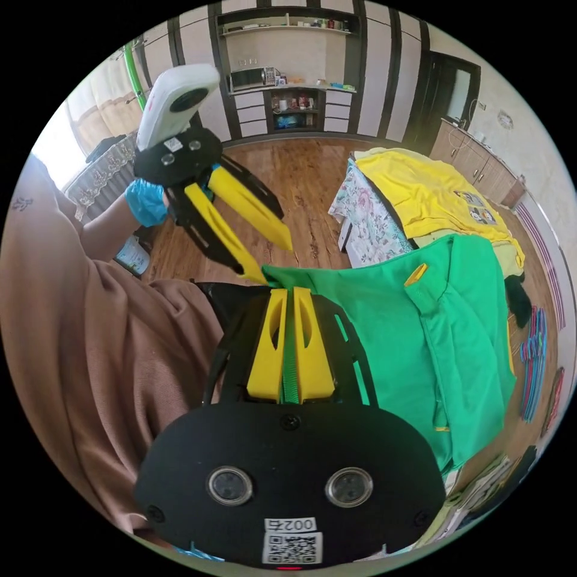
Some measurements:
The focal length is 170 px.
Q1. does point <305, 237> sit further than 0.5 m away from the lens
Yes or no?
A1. Yes.

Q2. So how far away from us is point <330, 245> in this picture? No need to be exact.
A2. 113 cm.

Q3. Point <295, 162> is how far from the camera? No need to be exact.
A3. 161 cm.

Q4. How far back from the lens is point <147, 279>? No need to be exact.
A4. 111 cm.

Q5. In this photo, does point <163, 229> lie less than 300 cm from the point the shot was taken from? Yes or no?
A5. Yes.

